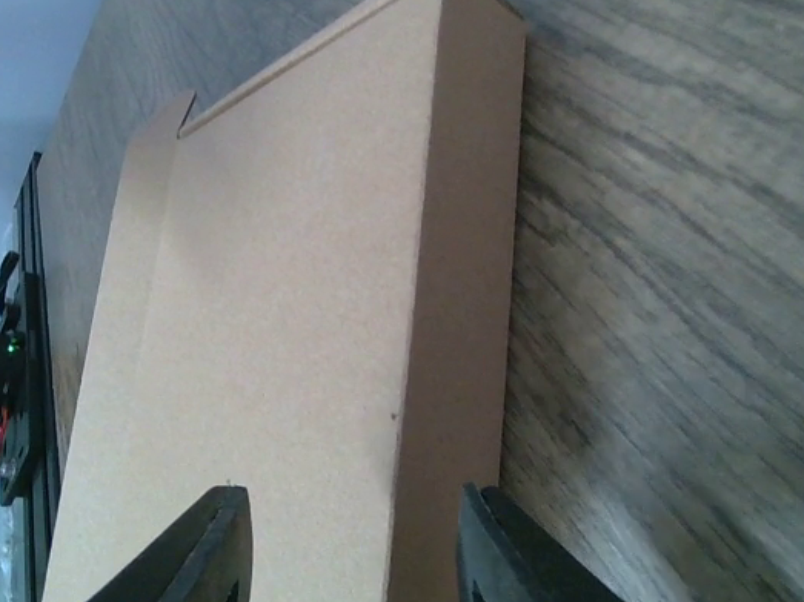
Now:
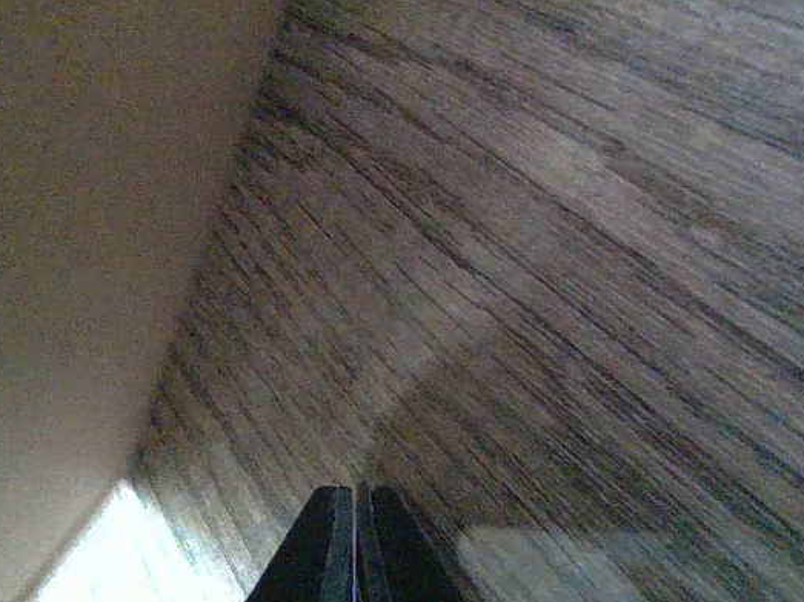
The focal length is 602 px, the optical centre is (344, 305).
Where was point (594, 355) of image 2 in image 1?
out of view
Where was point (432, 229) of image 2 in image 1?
[703, 328]
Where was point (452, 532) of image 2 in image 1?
moved
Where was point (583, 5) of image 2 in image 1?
out of view
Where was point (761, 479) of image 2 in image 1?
out of view
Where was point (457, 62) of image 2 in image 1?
[755, 185]
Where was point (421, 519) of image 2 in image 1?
on the gripper
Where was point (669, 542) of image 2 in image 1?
out of view
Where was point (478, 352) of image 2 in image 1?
[743, 449]
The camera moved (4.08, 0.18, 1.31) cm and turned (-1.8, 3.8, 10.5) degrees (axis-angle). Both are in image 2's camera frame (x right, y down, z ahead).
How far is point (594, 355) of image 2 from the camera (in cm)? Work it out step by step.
Same point in image 1: out of view, so can't triangulate
Depth by eye ≈ 7.4 cm
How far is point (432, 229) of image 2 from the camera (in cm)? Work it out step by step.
Same point in image 1: (703, 328)
Lens distortion: small
With the camera's turn undone = (703, 328) rotated by (1.8, -3.8, -10.5) degrees = (648, 249)
Parallax in x = 648 − 432 = 216 px
Pixels from centre = 648 − 344 = 304 px
Depth = (focal length × move right − pixels from centre × move ahead) / parallax = (602 × 4.08 − 304 × 1.31) / 216 = (2456.16 − 398.24) / 216 = 2057.92 / 216 = 9.5 cm
